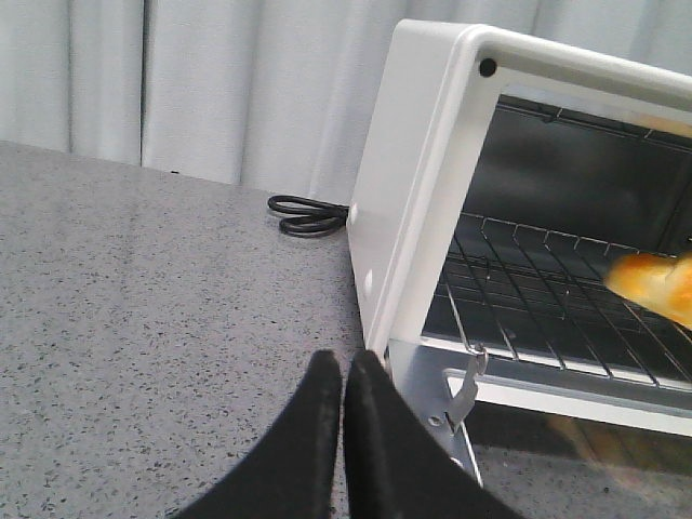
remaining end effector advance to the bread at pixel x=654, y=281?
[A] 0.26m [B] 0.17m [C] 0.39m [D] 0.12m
B
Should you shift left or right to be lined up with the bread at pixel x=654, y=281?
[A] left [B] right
B
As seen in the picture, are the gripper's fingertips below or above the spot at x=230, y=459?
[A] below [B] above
B
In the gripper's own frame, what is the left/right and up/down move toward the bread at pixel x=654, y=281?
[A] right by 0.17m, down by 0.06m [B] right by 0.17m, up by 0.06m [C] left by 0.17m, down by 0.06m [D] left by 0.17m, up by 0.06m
A
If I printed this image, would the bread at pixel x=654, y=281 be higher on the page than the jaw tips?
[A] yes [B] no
A
